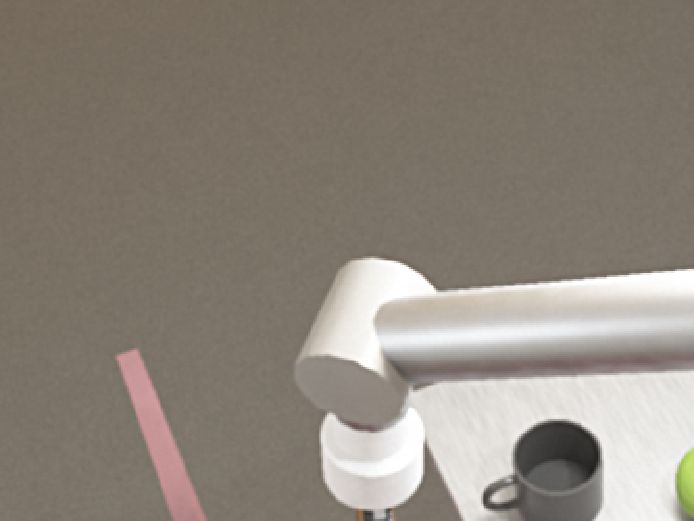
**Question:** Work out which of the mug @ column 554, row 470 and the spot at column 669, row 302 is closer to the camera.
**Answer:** the spot at column 669, row 302

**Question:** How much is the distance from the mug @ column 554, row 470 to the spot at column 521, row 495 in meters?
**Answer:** 0.08 m

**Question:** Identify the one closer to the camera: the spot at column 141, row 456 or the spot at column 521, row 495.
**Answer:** the spot at column 521, row 495

